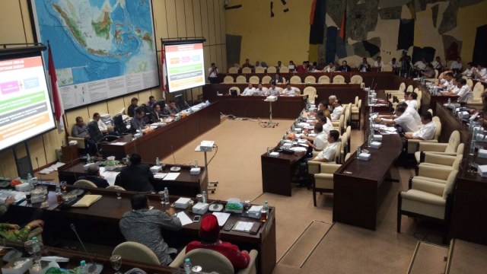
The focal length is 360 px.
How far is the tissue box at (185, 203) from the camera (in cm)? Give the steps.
Endpoints: (174, 202), (193, 204)
Physical size ~ 21.3 cm
Apparent size = sqrt((193 - 174)**2 + (204 - 202)**2) = 19 px
Distance = focal length * physical size / apparent size = 360 * 21.3 / 19 = 403.6 cm
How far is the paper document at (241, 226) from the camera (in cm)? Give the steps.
Endpoints: (232, 229), (254, 222)
Physical size ~ 22.7 cm
Apparent size = sqrt((254 - 232)**2 + (229 - 222)**2) = 23 px
Distance = focal length * physical size / apparent size = 360 * 22.7 / 23 = 355.3 cm
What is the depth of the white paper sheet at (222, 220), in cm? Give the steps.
Endpoints: (212, 214), (230, 214)
Physical size ~ 18.9 cm
Apparent size = 230 - 212 = 18 px
Distance = focal length * physical size / apparent size = 360 * 18.9 / 18 = 378.0 cm
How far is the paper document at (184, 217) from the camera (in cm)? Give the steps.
Endpoints: (180, 211), (187, 224)
Physical size ~ 16.1 cm
Apparent size = sqrt((187 - 180)**2 + (224 - 211)**2) = 15 px
Distance = focal length * physical size / apparent size = 360 * 16.1 / 15 = 386.4 cm
